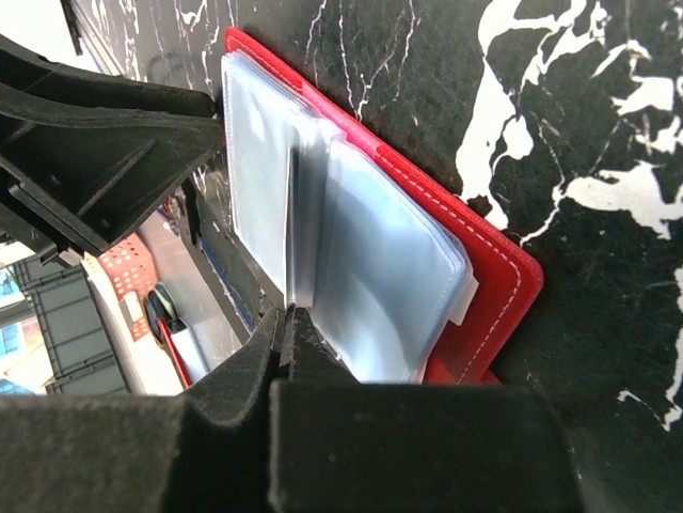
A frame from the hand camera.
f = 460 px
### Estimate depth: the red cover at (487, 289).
115 mm.

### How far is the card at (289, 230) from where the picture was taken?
172 mm.

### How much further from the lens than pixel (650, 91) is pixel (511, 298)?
34 mm.

